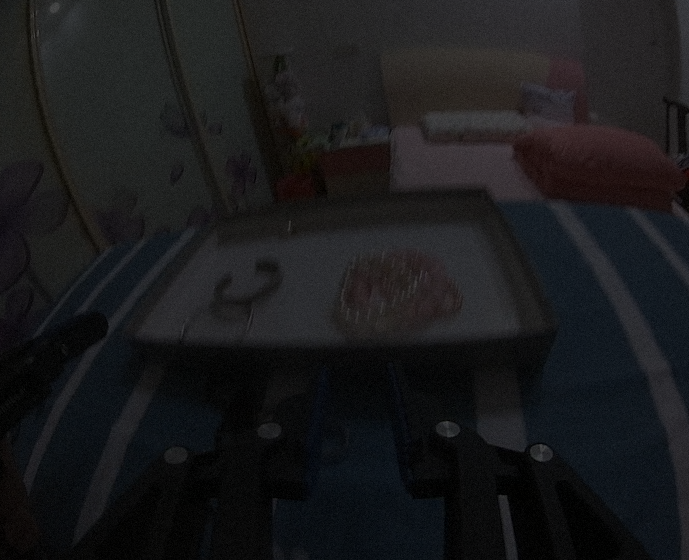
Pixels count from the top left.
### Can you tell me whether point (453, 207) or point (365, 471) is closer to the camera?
Point (365, 471).

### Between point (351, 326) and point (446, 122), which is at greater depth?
Point (446, 122).

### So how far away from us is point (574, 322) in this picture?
Approximately 178mm.

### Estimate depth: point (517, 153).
Approximately 1198mm.

